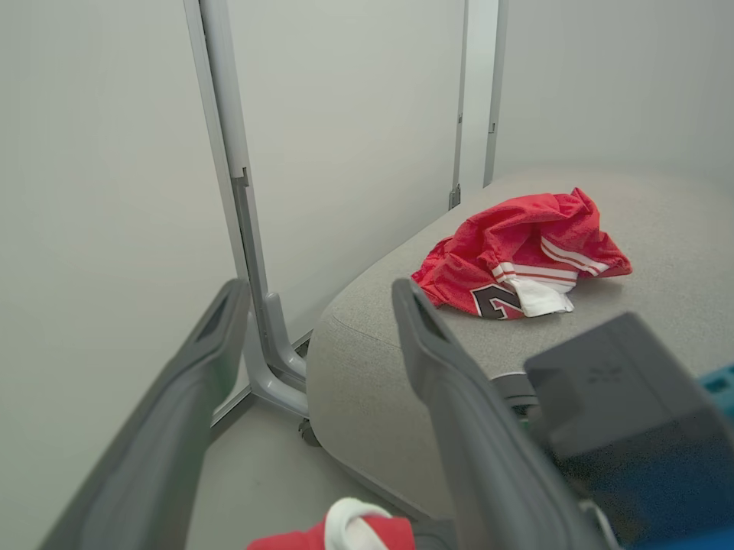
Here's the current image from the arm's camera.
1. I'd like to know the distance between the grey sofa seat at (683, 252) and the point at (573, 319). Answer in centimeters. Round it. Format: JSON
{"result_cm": 26}
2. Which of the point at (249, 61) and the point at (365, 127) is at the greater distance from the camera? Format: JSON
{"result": "point at (365, 127)"}
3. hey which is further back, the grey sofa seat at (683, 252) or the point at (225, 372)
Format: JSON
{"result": "grey sofa seat at (683, 252)"}
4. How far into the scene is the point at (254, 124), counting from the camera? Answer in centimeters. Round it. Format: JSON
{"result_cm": 62}
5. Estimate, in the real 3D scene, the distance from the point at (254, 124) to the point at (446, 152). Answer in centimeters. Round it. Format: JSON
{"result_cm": 93}
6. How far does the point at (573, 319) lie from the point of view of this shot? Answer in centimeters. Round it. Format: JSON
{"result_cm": 42}
